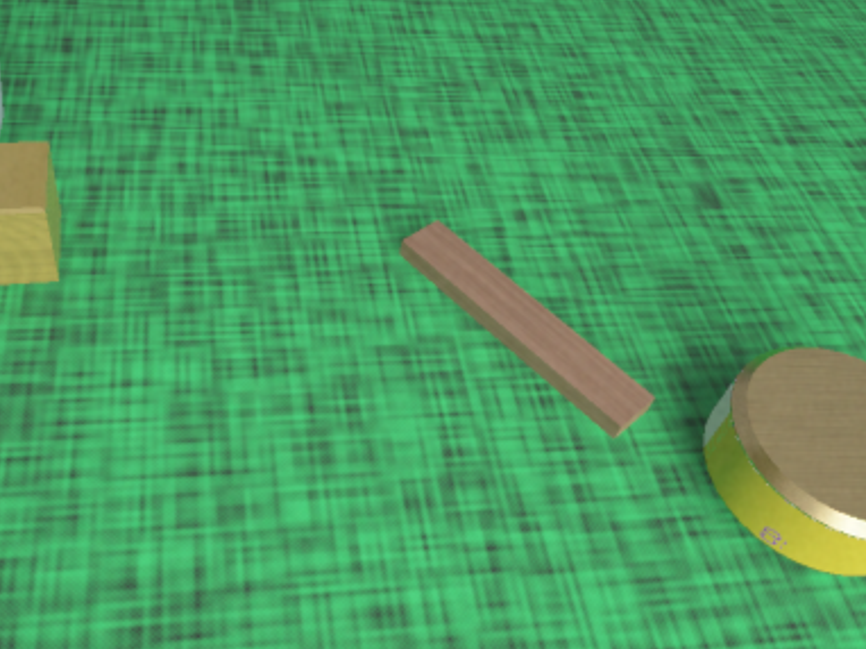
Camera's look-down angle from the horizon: 49°
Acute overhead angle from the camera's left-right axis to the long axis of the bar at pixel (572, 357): 45°
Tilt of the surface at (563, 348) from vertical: 90°
